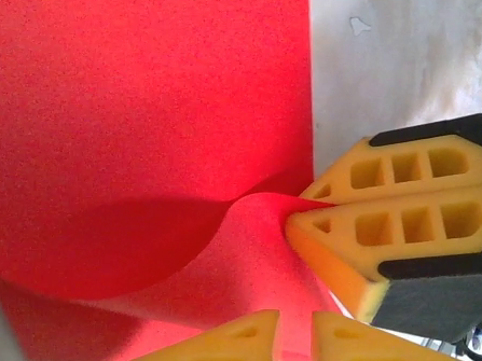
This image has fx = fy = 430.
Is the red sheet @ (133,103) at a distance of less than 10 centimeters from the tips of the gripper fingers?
Yes.

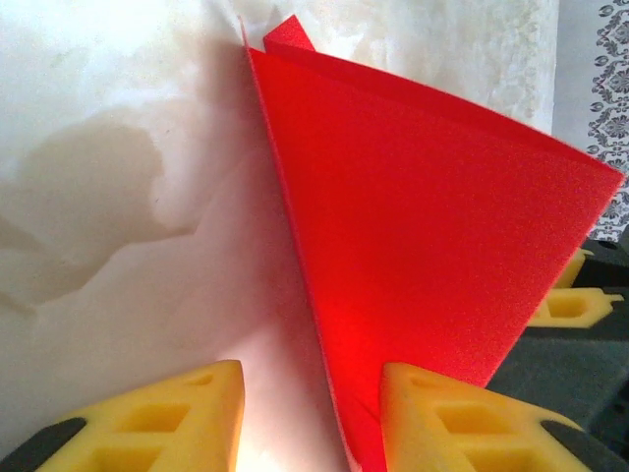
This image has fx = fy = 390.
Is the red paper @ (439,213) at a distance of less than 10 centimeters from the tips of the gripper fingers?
Yes.

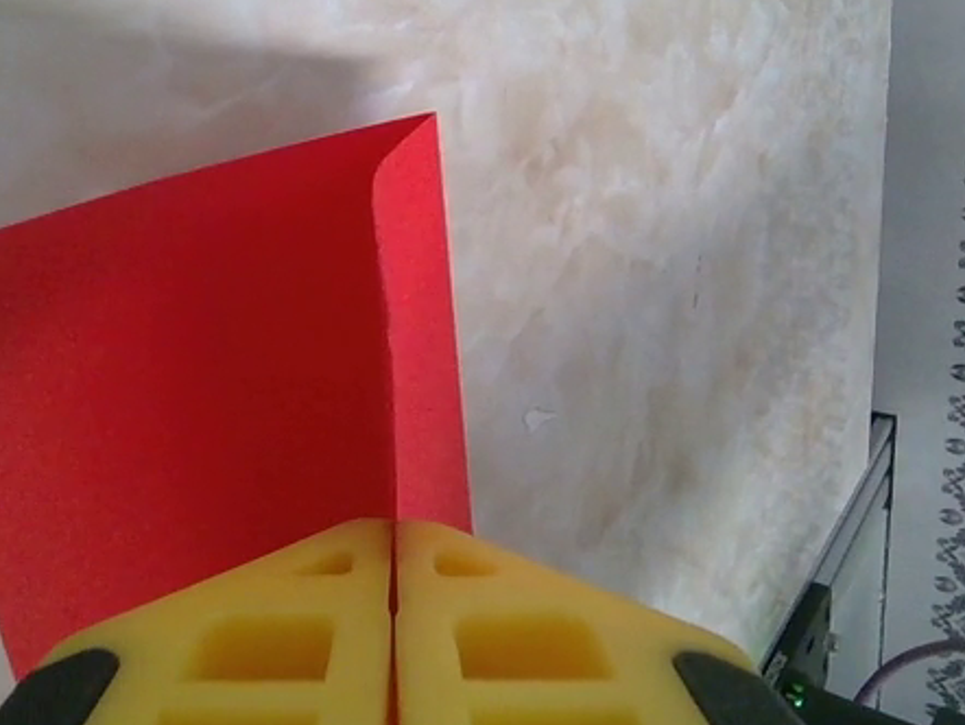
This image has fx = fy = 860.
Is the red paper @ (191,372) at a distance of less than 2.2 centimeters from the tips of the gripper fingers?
No.

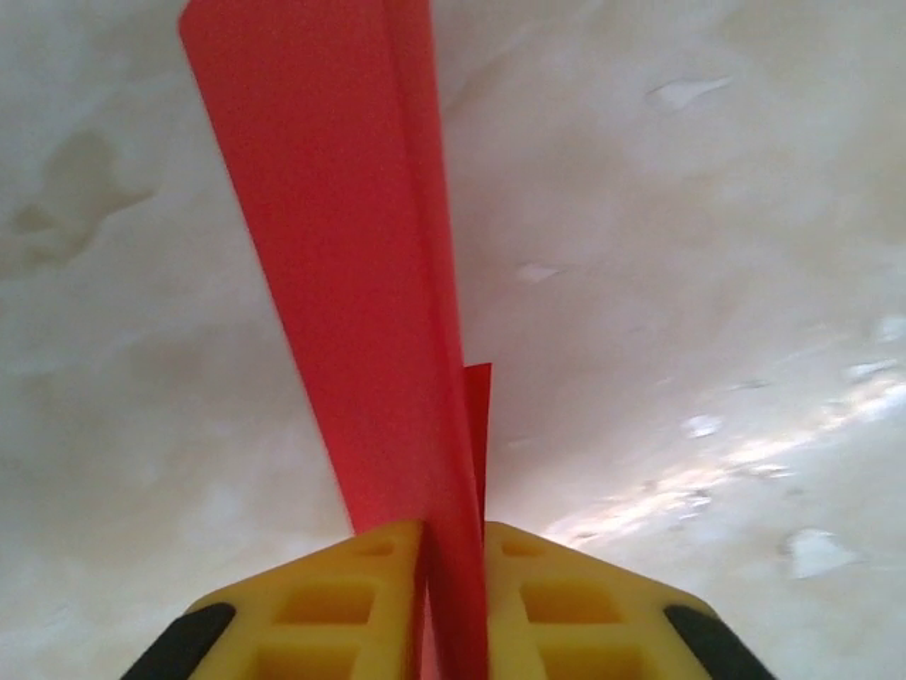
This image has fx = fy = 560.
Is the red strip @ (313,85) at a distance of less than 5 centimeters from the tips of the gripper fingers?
No.

